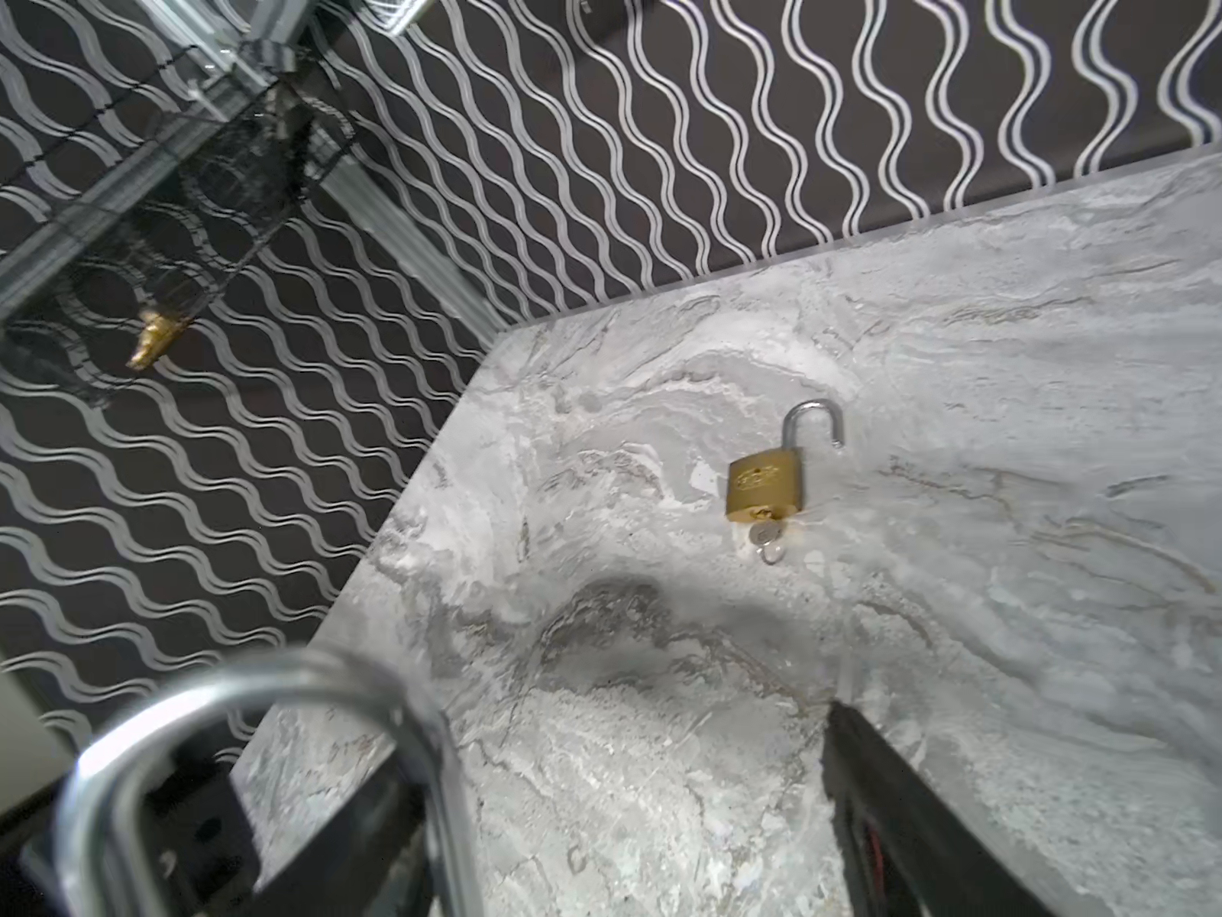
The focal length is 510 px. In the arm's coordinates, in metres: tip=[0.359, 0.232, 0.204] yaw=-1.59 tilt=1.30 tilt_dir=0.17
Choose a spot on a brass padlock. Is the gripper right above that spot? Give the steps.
Brass padlock: pixel (766, 488)
Where the gripper would land: (892, 871)
Error right in the image: about -0.013 m
Error up in the image: about 0.183 m
Image right, in the arm's axes = (cos(yaw), sin(yaw)) = (cos(-1.59), sin(-1.59)) = (-0.019, -1.000)
Image up, in the arm's axes = (-sin(yaw), cos(yaw)) = (1.000, -0.019)
Move = error right * image right + error up * image up = -0.013 * (-0.019, -1.000) + 0.183 * (1.000, -0.019) = (0.183, 0.010) m
Goal = tip + move = (0.359, 0.232) + (0.183, 0.010) = (0.542, 0.242) m
Distance to move = sqrt(0.183^2 + 0.010^2) = 0.183 m
Lined up (within 0.02 m)? 0.183 >= 0.02, so no
